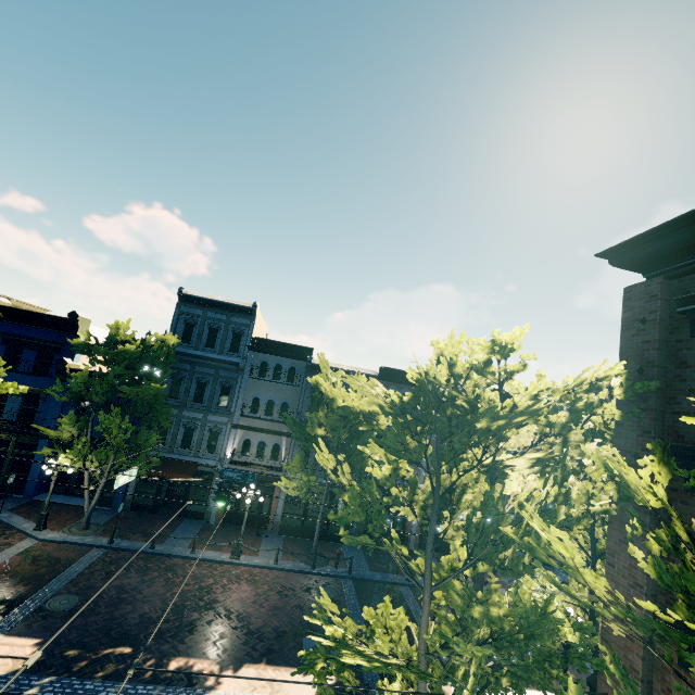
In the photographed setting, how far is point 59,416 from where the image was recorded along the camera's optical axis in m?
21.5

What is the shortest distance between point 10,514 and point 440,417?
76.9 ft

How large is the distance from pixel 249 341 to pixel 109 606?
49.1 feet

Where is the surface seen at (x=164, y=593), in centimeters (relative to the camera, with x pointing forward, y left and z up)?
(1456, 767, -1031)

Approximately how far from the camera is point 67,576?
14.5m

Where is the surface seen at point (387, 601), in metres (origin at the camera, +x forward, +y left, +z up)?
(9.05, -1.03, -6.60)

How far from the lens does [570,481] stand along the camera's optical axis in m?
7.52

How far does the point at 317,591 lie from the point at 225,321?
16723mm

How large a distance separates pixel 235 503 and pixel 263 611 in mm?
8933

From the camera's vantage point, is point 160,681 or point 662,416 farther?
point 160,681

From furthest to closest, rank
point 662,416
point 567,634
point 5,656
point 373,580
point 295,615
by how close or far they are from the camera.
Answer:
1. point 373,580
2. point 295,615
3. point 662,416
4. point 567,634
5. point 5,656

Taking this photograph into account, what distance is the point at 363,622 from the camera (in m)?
15.0

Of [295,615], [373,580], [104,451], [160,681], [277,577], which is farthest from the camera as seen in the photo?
[104,451]

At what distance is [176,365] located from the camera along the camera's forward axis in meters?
23.4

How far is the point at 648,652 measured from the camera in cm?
658

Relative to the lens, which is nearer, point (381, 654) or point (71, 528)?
point (381, 654)

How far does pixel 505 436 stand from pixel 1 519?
2439 cm

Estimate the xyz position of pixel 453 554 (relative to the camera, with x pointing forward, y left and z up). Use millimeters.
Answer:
(10109, -3080, -6018)

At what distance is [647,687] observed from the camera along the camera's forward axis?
6496mm

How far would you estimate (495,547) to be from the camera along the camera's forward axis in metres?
5.82

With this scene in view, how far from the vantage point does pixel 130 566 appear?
631 inches

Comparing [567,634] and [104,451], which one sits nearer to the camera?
[567,634]

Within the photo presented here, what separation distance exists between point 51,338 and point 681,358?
29825 mm
